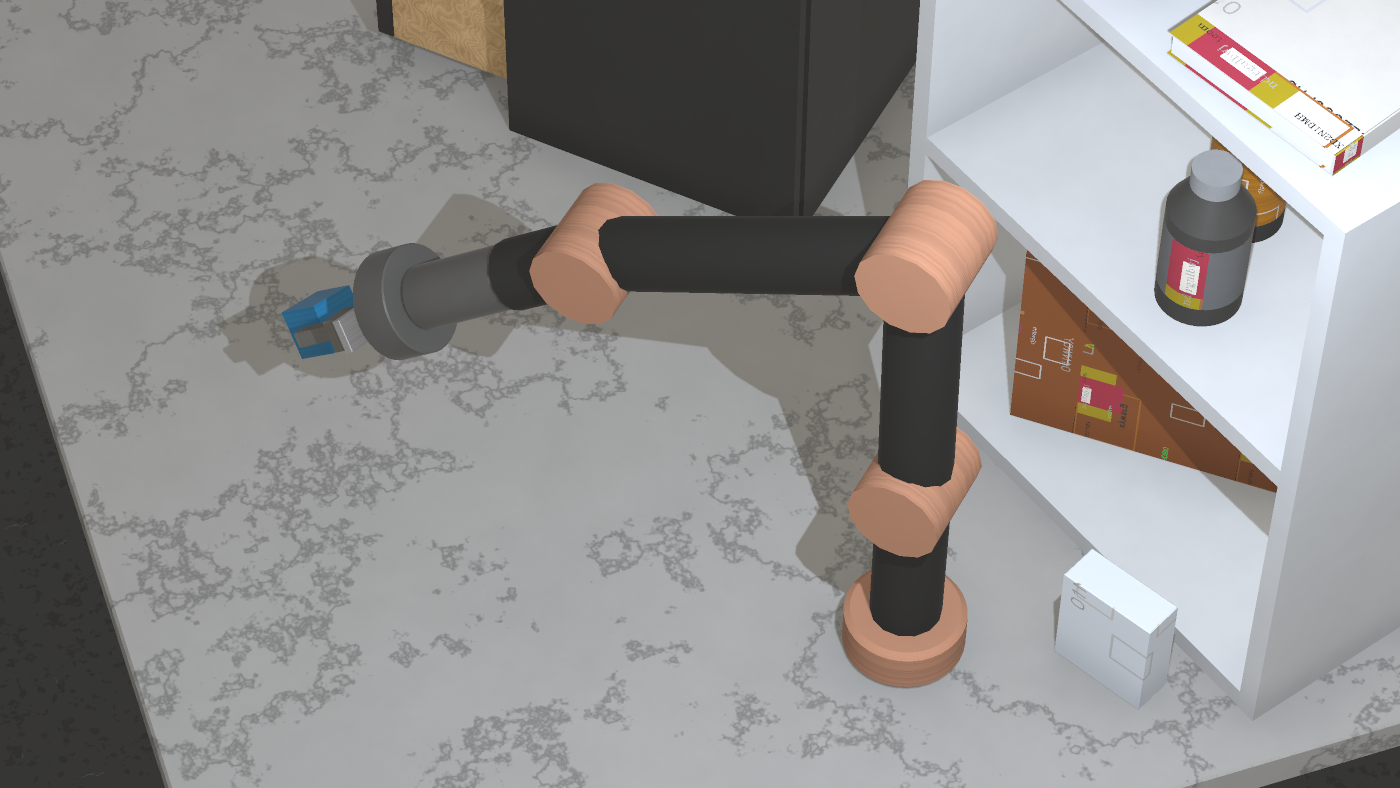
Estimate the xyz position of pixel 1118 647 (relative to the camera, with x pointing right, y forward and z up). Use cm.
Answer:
(26.1, 249.9, -15.8)

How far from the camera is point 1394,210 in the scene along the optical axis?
2.192 metres

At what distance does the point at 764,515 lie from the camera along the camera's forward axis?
2625 millimetres

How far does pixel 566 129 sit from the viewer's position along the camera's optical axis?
281.8cm

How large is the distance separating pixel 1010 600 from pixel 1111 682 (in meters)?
0.093

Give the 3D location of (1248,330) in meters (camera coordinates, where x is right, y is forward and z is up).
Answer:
(0.331, 2.420, 0.038)

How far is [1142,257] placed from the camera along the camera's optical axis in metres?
2.458

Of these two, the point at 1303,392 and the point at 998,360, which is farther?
the point at 998,360

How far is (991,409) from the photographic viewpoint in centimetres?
266.6

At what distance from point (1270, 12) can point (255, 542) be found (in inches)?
30.29

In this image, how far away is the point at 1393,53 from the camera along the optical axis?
223.9cm

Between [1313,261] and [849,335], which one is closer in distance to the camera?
[1313,261]

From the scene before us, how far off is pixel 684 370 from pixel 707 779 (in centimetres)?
33.4

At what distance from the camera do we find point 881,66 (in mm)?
2819

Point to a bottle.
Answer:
(1206,242)

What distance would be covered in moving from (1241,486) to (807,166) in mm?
374

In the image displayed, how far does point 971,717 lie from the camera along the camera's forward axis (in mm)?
2522

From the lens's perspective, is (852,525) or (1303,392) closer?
(1303,392)
